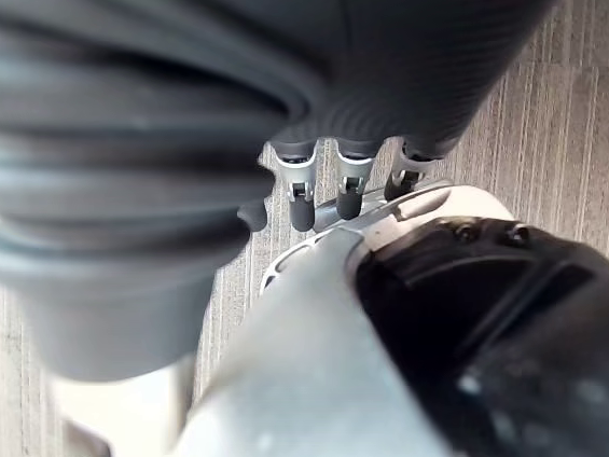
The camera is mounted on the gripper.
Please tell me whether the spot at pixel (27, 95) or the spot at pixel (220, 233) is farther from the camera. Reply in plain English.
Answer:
Between the spot at pixel (27, 95) and the spot at pixel (220, 233), the one lying at greater depth is the spot at pixel (220, 233).
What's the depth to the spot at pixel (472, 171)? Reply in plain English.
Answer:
The spot at pixel (472, 171) has a depth from the camera of 0.61 metres.
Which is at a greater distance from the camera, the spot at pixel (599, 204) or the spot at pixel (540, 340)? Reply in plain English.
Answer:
Given the spot at pixel (599, 204) and the spot at pixel (540, 340), the farther one from the lens is the spot at pixel (599, 204).
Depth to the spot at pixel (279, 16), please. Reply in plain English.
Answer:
From where the picture was taken, the spot at pixel (279, 16) is about 0.06 metres away.
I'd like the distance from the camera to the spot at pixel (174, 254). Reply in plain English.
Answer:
The distance between the lens and the spot at pixel (174, 254) is 0.07 metres.
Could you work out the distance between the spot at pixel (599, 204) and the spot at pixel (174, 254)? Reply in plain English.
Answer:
The spot at pixel (599, 204) and the spot at pixel (174, 254) are 0.79 metres apart.
